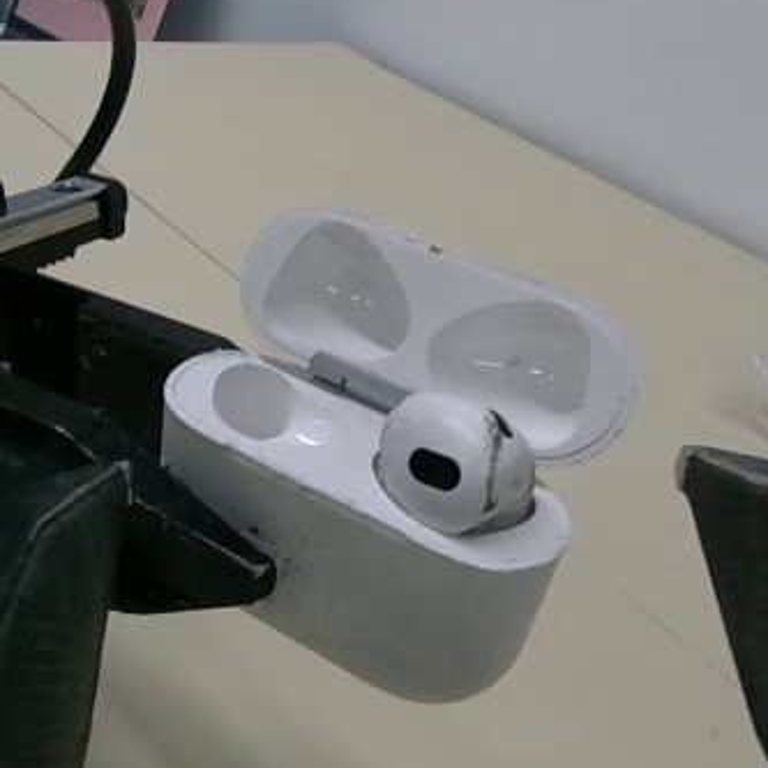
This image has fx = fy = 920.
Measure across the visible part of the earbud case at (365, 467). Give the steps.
True size ≈ 5.0 cm
Endpoints: (288, 635), (463, 258)
Apparent size = √((463 − 288)² + (635 − 258)²) = 416 px
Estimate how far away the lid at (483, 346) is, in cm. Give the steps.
True size ≈ 5.4 cm
Endpoints: (252, 253), (631, 406)
Apparent size = √((631 − 252)² + (406 − 253)²) = 409 px
Distance = focal length × true size ÷ apparent size = 920 × 5.4 ÷ 409 = 12.1 cm
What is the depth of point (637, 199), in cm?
75.1
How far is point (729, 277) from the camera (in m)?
0.649
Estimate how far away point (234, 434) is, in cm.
10.7
